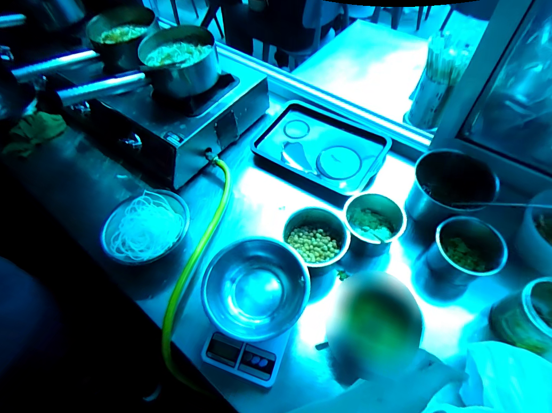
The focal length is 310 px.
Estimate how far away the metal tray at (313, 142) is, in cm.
83.4
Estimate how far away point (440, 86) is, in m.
0.821
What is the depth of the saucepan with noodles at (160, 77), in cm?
78.9
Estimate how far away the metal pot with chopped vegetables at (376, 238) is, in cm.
67.1
